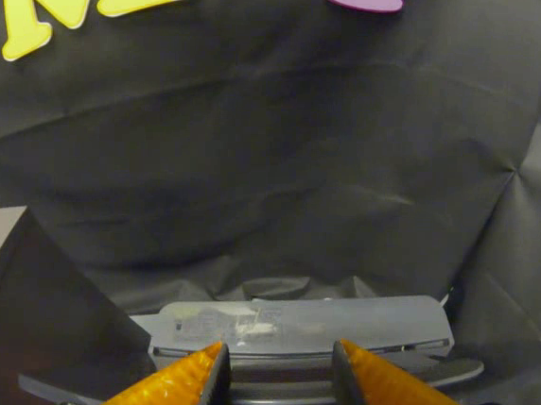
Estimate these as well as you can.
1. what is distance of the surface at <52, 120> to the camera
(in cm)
44.1 cm
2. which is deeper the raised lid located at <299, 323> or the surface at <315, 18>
The surface at <315, 18>
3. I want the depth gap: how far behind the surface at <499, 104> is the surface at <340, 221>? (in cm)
36.9 cm
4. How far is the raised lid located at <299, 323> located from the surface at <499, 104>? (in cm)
52.9 cm
